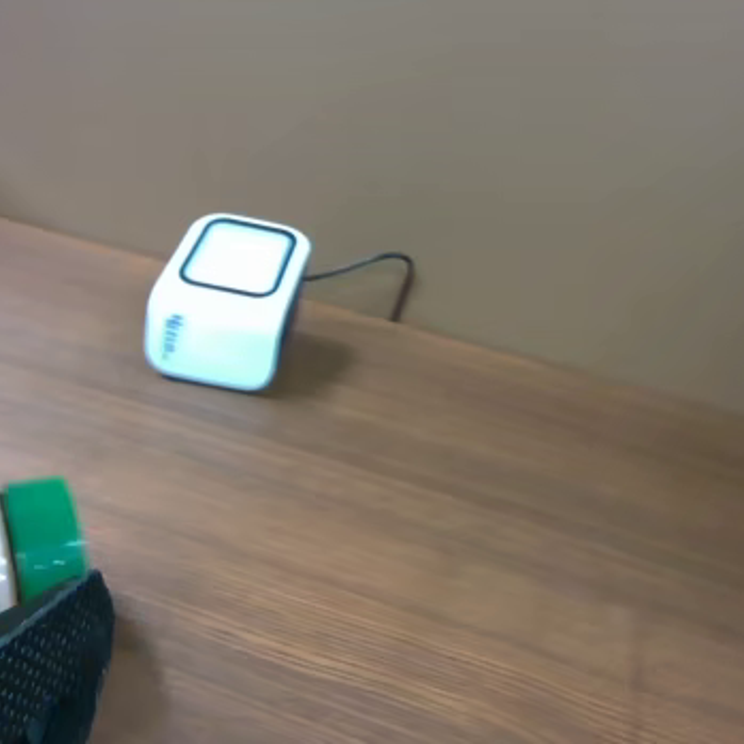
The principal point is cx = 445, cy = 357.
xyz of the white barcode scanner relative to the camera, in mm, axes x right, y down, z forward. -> -149, -48, 472
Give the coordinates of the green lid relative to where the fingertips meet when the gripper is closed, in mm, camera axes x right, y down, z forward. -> -146, 28, 154
